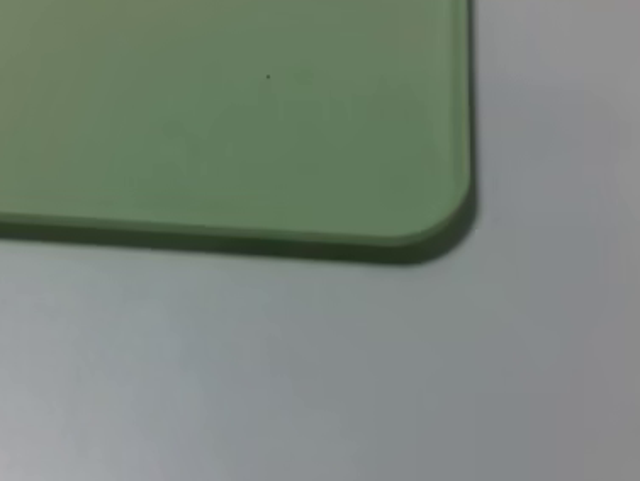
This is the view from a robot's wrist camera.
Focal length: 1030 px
* **lens-to-surface at (x=238, y=451) distance:** 325 millimeters
* **the surface at (x=392, y=206) depth estimate:** 372 millimeters
* **sensor-to-surface at (x=510, y=386) distance:** 339 millimeters
* **depth to the surface at (x=75, y=198):** 371 millimeters
* **nearest pick (the surface at (x=155, y=420), the surface at (x=355, y=150)):** The surface at (x=155, y=420)
* **the surface at (x=442, y=203) z-depth:** 373 millimeters
